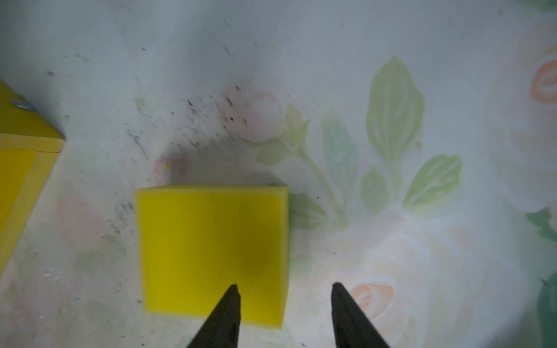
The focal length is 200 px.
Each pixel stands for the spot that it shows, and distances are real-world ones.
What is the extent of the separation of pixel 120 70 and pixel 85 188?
8.8cm

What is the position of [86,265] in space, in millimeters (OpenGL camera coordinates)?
(-161, -63, -159)

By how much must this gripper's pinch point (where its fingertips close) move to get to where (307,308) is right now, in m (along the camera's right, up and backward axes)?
(0.017, -0.030, -0.040)

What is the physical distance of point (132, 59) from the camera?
0.444ft

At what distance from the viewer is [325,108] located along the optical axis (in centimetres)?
12.0

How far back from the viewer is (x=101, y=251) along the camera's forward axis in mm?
155

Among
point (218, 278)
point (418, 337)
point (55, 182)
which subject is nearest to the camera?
point (218, 278)

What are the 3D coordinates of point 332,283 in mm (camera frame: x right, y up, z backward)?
(32, -62, -130)

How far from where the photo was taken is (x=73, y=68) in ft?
0.463

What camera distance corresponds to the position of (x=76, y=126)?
0.482ft

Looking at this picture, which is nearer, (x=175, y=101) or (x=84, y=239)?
(x=175, y=101)

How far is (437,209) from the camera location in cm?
11.7

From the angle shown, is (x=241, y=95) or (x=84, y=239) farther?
(x=84, y=239)

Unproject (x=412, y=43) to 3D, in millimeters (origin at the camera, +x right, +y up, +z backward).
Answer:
(73, 73, -110)

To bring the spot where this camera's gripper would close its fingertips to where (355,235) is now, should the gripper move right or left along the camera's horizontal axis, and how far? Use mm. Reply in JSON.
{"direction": "right", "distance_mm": 47}

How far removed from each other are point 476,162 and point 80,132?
0.871 ft

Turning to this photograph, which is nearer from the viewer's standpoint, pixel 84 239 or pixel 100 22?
pixel 100 22

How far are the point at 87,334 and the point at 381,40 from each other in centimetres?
30.3

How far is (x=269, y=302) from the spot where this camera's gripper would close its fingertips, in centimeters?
1.1

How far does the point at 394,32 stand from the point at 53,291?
12.35 inches

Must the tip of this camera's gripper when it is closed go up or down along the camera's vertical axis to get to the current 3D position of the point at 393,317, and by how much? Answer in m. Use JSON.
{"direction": "down", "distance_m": 0.031}

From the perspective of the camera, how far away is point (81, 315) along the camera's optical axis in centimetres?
16.5

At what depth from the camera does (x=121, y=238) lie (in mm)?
152

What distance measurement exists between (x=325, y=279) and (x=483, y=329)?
9.8cm

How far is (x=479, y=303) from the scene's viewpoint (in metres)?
0.118

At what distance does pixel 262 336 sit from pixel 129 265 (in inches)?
4.49

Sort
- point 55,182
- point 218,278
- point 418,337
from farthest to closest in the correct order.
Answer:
point 55,182 → point 418,337 → point 218,278
